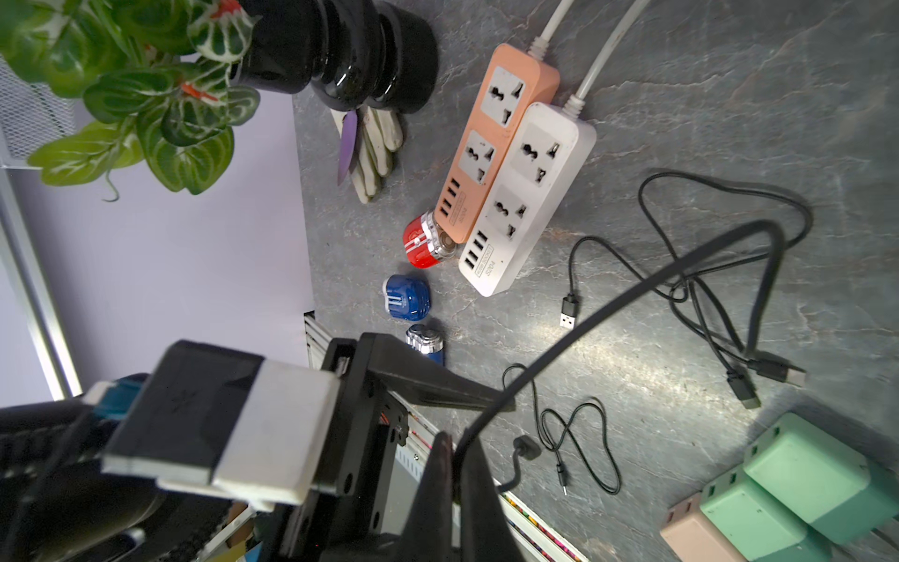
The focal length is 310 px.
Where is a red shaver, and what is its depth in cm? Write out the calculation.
Position in the image: (424, 242)
Opposite edges: (411, 222), (440, 261)
Apparent size = √((440 − 411)² + (261 − 222)²) = 49 px
Physical size ≈ 5.5 cm
Distance from the camera = focal length × physical size ÷ apparent size = 310 × 5.5 ÷ 49 = 34.8 cm
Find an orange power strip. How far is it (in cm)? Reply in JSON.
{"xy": [497, 141], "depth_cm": 26.2}
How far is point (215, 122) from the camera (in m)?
0.173
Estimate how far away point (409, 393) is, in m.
0.158
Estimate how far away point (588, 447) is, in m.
0.290
